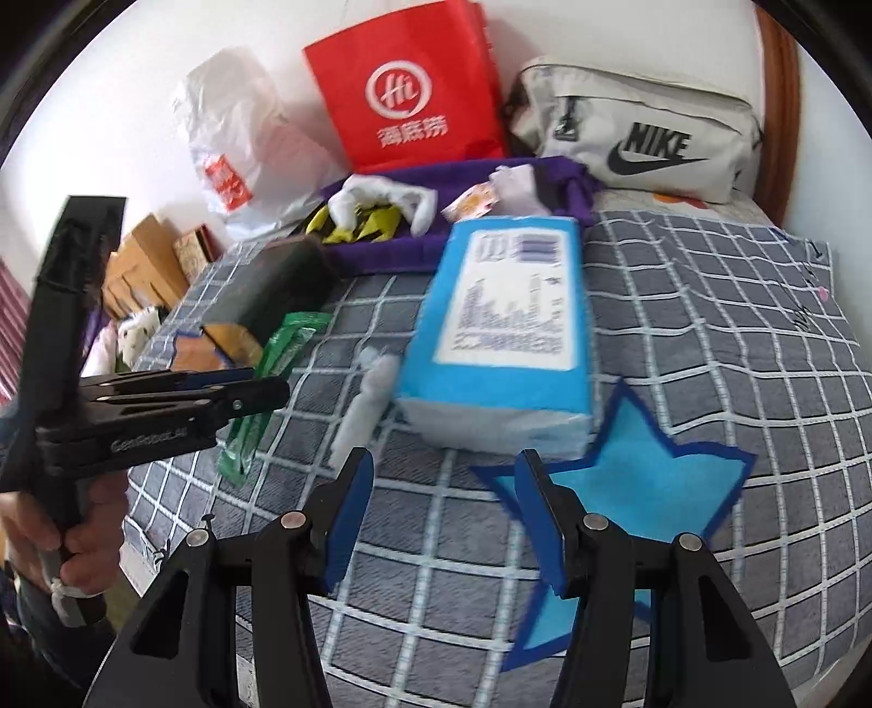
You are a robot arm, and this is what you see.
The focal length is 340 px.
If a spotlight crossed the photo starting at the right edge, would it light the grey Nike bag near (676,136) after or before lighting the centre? before
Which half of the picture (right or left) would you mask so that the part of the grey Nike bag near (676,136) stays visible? left
